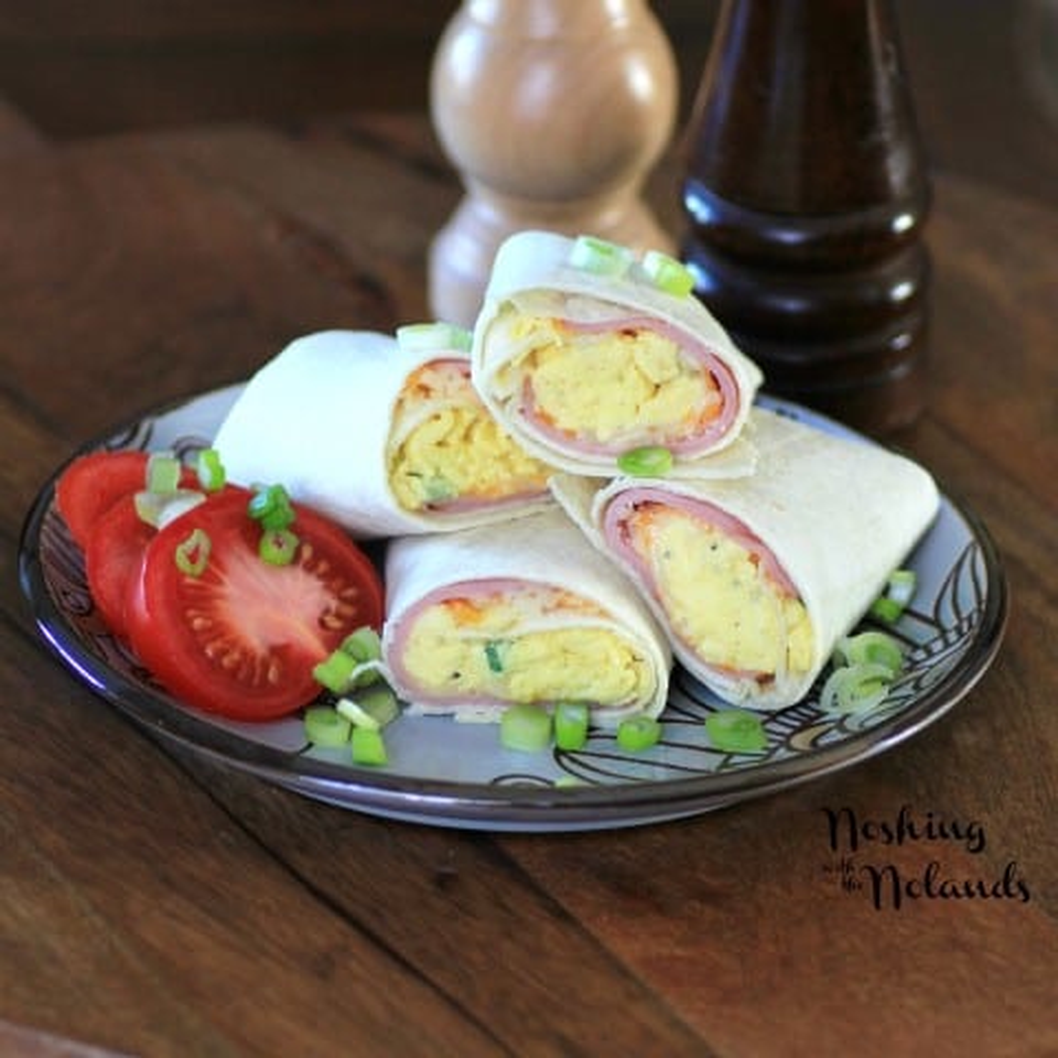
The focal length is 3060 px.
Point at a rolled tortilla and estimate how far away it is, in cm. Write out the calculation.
Location: (761, 552)
Opposite edges: (633, 578), (933, 516)
Size in the image = sqrt((933 - 633)^2 + (578 - 516)^2) = 306 px
Actual size ≈ 7.2 cm
Distance from the camera = focal length * actual size / size in the image = 3060 * 7.2 / 306 = 72.0 cm
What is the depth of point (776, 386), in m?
0.848
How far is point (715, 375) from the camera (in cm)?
72.1
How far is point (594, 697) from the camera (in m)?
0.716
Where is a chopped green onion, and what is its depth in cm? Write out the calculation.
Location: (435, 338)
Opposite edges: (397, 336), (472, 338)
Size in the image = sqrt((472 - 397)^2 + (338 - 336)^2) = 75 px
Actual size ≈ 1.8 cm
Distance from the camera = focal length * actual size / size in the image = 3060 * 1.8 / 75 = 73.4 cm
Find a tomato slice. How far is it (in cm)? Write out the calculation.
Location: (247, 609)
Opposite edges: (131, 638), (380, 578)
Size in the image = sqrt((380 - 131)^2 + (638 - 578)^2) = 256 px
Actual size ≈ 6.0 cm
Distance from the camera = focal length * actual size / size in the image = 3060 * 6.0 / 256 = 71.7 cm
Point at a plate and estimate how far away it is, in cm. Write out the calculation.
Location: (556, 776)
Opposite edges: (54, 651), (946, 710)
Size in the image = sqrt((946 - 54)^2 + (710 - 651)^2) = 894 px
Actual size ≈ 20.4 cm
Distance from the camera = focal length * actual size / size in the image = 3060 * 20.4 / 894 = 69.8 cm
